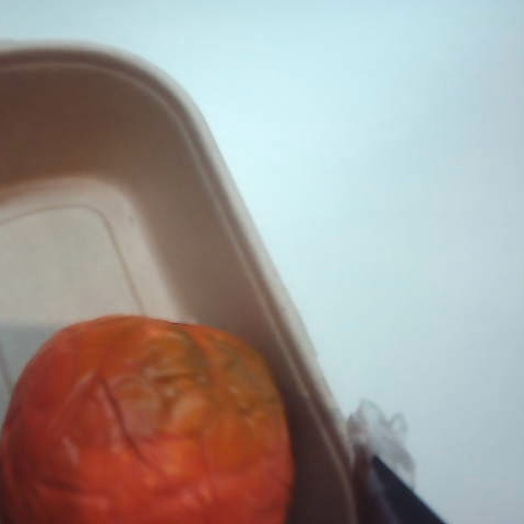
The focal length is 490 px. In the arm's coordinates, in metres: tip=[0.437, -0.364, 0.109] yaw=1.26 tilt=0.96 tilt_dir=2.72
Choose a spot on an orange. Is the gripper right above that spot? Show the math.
Orange: pixel (144, 420)
Spot straight below the gripper: (162, 461)
Offset right in the picture: about -0.003 m
Offset up in the picture: about 0.007 m
Picture right, in the arm's axes = (cos(yaw), sin(yaw)) = (cos(1.26), sin(1.26)) = (0.306, 0.952)
Picture up, in the arm's axes = (-sin(yaw), cos(yaw)) = (-0.952, 0.306)
Move = offset right * picture right + offset up * picture up = -0.003 * (0.306, 0.952) + 0.007 * (-0.952, 0.306) = (-0.008, -0.001) m
Goal = tip + move = (0.437, -0.364) + (-0.008, -0.001) = (0.429, -0.365) m
Distance to move = sqrt((-0.008)^2 + (-0.001)^2) = 0.008 m
Lined up (within 0.02 m)? 0.008 < 0.02, so yes
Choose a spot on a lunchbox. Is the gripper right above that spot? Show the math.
Lunchbox: pixel (257, 273)
Spot straight below the gripper: (162, 461)
Offset right in the picture: about 0.027 m
Offset up in the picture: about 0.054 m
Picture right, in the arm's axes = (cos(yaw), sin(yaw)) = (cos(1.26), sin(1.26)) = (0.306, 0.952)
Picture up, in the arm's axes = (-sin(yaw), cos(yaw)) = (-0.952, 0.306)
Move = offset right * picture right + offset up * picture up = 0.027 * (0.306, 0.952) + 0.054 * (-0.952, 0.306) = (-0.043, 0.042) m
Goal = tip + move = (0.437, -0.364) + (-0.043, 0.042) = (0.394, -0.322) m
Distance to move = sqrt((-0.043)^2 + 0.042^2) = 0.060 m
Lined up (within 0.02 m)? 0.060 >= 0.02, so no
